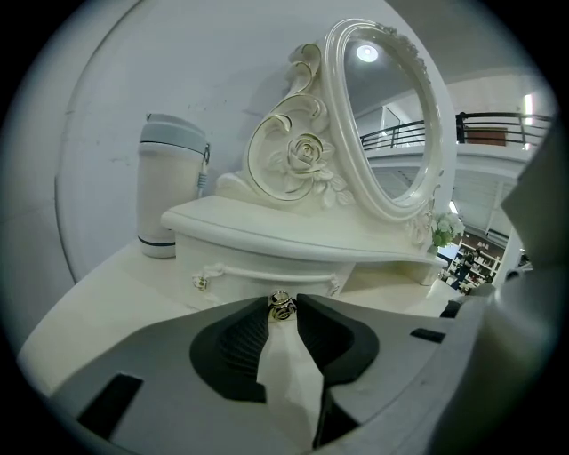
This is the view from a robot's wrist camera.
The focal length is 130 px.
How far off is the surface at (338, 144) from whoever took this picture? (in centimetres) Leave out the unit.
20.2
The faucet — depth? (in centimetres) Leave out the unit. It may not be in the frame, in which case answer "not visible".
not visible
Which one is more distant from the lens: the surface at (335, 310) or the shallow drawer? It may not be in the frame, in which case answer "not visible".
shallow drawer
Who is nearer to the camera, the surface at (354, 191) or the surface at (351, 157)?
surface at (351, 157)
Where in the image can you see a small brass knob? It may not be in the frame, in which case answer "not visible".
(281, 305)
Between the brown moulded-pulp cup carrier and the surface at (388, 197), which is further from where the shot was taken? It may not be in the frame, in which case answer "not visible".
not visible
